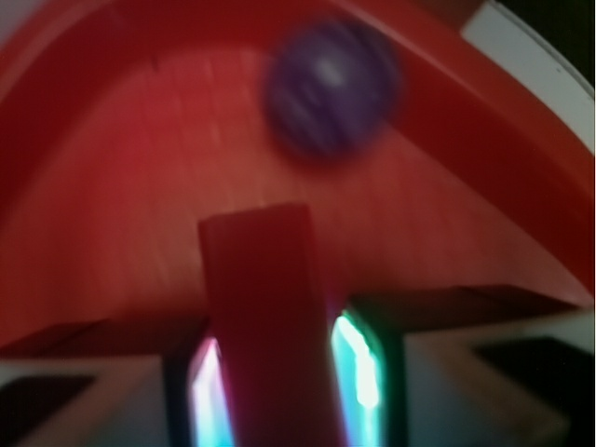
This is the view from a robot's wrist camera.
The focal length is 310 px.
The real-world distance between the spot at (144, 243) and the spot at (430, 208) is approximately 6.9 cm.
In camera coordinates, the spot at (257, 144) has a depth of 7.5 cm.
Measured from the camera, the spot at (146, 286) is 7.1 cm away.
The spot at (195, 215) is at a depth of 7.3 cm.
